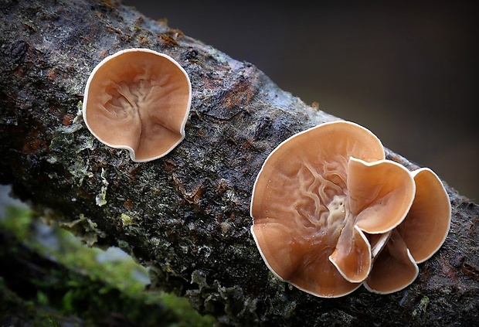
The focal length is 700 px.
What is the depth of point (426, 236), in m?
0.058
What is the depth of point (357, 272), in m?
0.055
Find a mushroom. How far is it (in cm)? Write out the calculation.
Position in the image: (327, 206)
Edge pixels: (292, 284), (363, 127)
Apparent span = sqrt((363 - 292)**2 + (284 - 127)**2) = 172 px
Physical span ~ 1.4 cm
Depth = focal length * physical span / apparent span = 700 * 1.4 / 172 = 5.7 cm
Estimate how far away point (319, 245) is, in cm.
5.7
